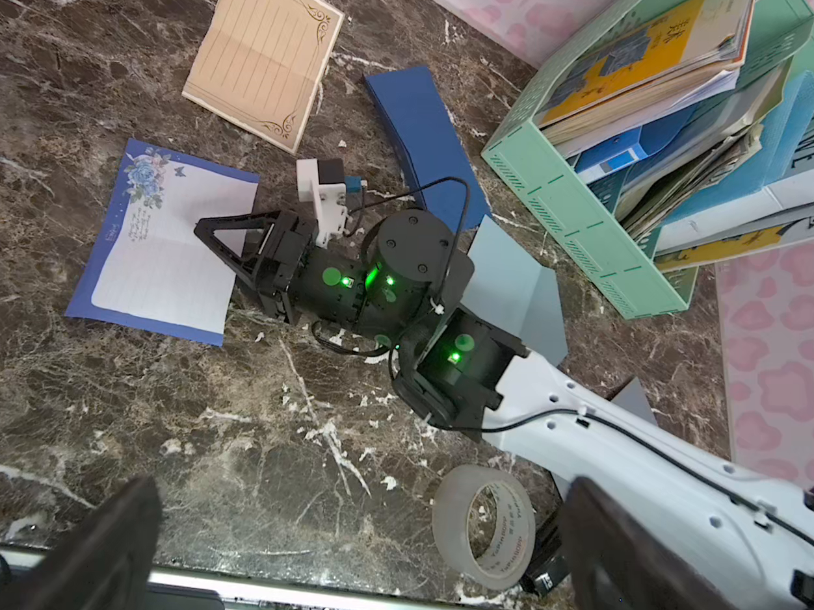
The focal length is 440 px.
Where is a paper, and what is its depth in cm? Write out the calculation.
Location: (255, 73)
Edges: (209, 30), (322, 74)
Span in pixels = sqrt((322 - 209)**2 + (74 - 30)**2) = 121 px
Real span ~ 13.1 cm
Depth = focal length * real span / span in pixels = 440 * 13.1 / 121 = 47.6 cm
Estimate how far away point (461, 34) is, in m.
0.66
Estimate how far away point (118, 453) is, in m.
0.35
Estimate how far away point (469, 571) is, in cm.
41.8
